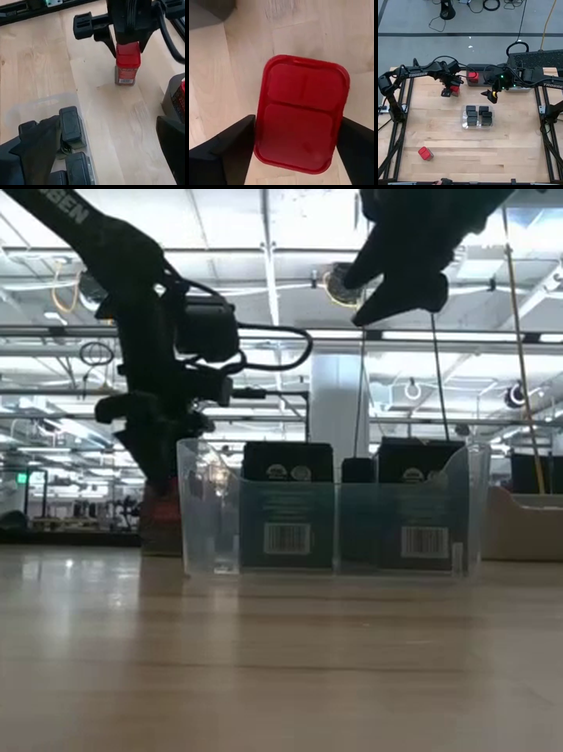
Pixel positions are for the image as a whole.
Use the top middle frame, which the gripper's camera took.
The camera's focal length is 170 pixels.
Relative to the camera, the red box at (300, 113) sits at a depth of 9.0 cm.
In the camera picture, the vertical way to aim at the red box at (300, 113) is up.
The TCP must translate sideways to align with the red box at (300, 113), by 0.1 cm to the right.
